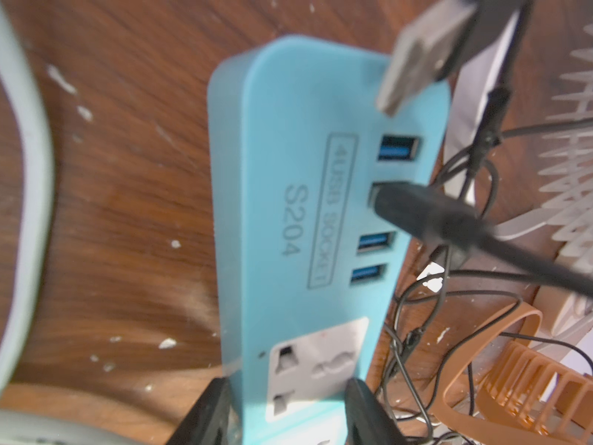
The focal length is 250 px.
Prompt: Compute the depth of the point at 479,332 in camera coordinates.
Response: Maybe 0.245 m.

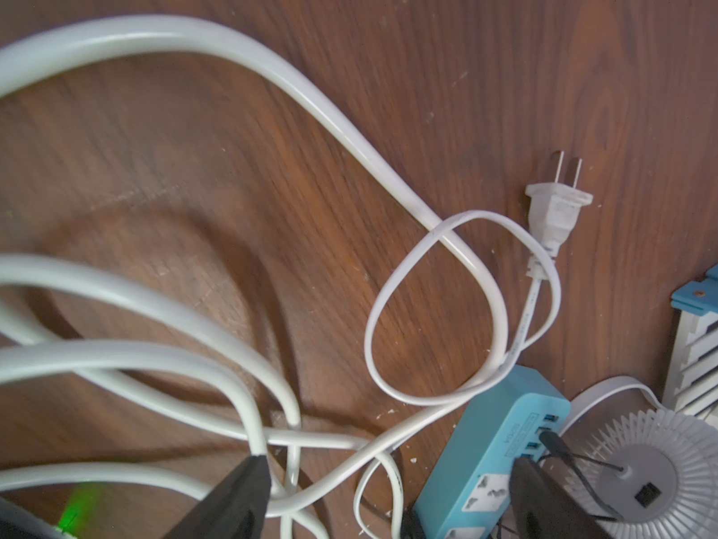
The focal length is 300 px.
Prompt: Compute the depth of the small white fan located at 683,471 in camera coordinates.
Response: Maybe 0.179 m.

